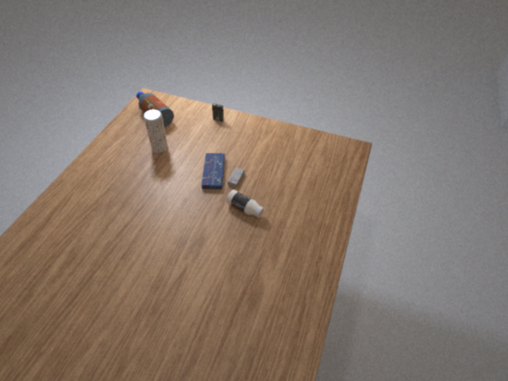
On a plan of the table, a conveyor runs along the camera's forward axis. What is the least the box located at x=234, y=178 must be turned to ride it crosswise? 69 deg
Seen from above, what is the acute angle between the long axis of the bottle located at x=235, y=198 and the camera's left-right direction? 33 deg
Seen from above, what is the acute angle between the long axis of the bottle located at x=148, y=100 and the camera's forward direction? 42 deg
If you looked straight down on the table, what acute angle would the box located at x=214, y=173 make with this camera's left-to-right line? 89 deg
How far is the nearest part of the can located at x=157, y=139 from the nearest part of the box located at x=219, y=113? 0.193 m
